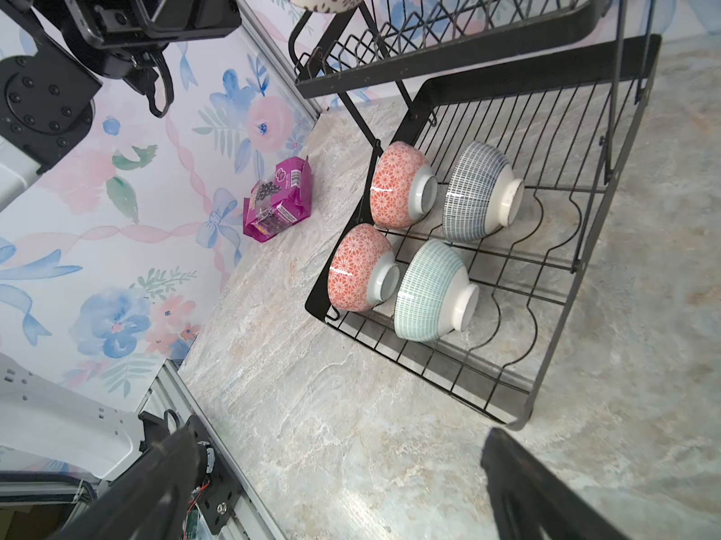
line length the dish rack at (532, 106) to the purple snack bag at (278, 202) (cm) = 45.2
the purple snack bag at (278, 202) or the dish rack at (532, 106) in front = dish rack
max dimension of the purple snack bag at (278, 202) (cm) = 17.2
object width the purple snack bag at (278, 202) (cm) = 11.2
